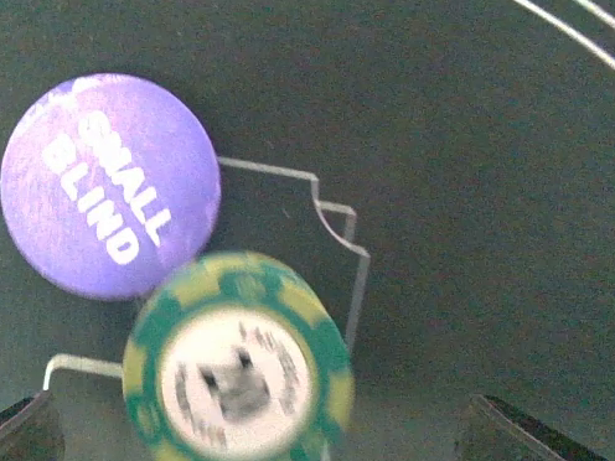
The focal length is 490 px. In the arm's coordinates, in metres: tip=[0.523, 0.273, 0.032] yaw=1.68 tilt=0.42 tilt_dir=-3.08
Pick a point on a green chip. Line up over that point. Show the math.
Green chip: pixel (241, 387)
Going straight down, the gripper lands at: (259, 420)
Error right in the image ≈ -0.003 m
Error up in the image ≈ 0.010 m
Image right, in the arm's axes = (cos(yaw), sin(yaw)) = (cos(1.68), sin(1.68)) = (-0.109, 0.994)
Image up, in the arm's axes = (-sin(yaw), cos(yaw)) = (-0.994, -0.109)
Move = error right × image right + error up × image up = -0.003 × (-0.109, 0.994) + 0.010 × (-0.994, -0.109) = (-0.010, -0.004) m
New position = tip + move = (0.523, 0.273) + (-0.010, -0.004) = (0.513, 0.269) m
Length of the move = √((-0.010)² + (-0.004)²) = 0.011 m
Lined up before the move (within 0.02 m)? 0.011 < 0.02, so yes
